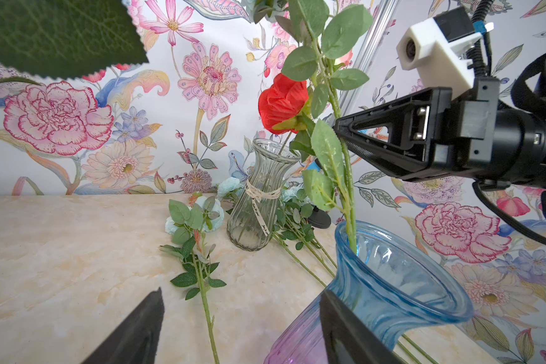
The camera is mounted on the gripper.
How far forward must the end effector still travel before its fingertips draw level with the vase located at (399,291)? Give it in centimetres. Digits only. 3.2
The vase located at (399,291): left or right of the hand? right
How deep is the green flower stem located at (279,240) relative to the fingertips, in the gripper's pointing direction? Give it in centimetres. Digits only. 33.5
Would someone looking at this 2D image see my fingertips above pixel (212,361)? yes
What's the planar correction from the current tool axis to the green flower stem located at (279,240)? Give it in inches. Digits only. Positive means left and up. (-3.6, -10.1)
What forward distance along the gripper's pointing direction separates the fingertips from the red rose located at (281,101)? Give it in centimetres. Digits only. 21.0
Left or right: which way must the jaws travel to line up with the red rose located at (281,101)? right
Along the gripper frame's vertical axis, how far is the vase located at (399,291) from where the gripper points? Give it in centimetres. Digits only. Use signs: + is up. -3.4
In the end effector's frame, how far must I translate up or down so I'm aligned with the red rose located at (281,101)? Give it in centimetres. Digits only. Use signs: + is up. 5.6
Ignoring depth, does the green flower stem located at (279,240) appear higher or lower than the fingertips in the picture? higher
